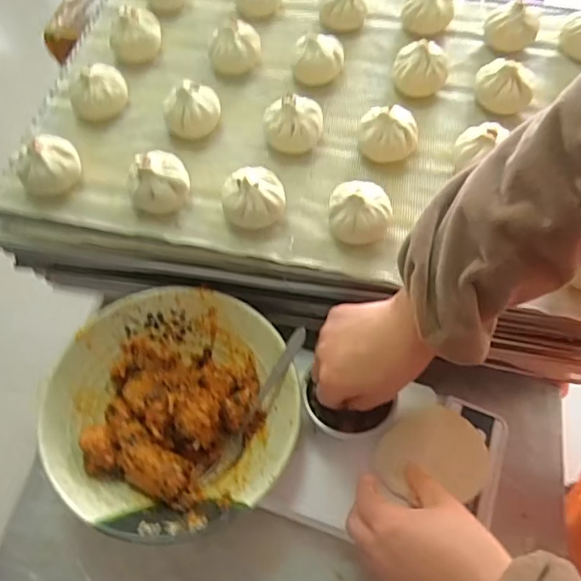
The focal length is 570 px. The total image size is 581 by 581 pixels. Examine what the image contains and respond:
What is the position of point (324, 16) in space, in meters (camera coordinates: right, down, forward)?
(0.037, -0.299, 0.624)

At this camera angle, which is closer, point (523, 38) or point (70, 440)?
point (70, 440)

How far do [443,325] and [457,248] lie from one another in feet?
0.178

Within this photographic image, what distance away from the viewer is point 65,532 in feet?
1.682

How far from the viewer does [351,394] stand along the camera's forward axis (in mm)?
447

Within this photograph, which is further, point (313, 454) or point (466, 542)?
point (313, 454)

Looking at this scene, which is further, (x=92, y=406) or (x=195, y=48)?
(x=195, y=48)

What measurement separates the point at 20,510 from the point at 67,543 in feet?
0.179

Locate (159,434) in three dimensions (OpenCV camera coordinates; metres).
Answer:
(-0.114, 0.125, 0.497)

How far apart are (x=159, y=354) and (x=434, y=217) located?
30.0 cm

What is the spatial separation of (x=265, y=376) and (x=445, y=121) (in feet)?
1.016

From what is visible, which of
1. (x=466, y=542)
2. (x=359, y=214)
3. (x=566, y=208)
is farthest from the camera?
(x=359, y=214)

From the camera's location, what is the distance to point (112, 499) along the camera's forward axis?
18.79 inches

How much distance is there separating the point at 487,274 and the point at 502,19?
361 millimetres

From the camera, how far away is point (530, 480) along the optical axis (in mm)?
546

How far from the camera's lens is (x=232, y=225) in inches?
20.19

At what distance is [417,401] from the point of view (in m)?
0.533

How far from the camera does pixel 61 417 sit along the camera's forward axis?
49.4 cm

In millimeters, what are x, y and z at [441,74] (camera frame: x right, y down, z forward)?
(152, -218, 577)

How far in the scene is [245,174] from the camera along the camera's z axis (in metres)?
0.504

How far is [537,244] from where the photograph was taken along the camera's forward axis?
354 mm

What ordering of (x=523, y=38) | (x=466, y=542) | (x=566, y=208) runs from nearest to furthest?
(x=566, y=208), (x=466, y=542), (x=523, y=38)

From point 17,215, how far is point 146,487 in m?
0.273
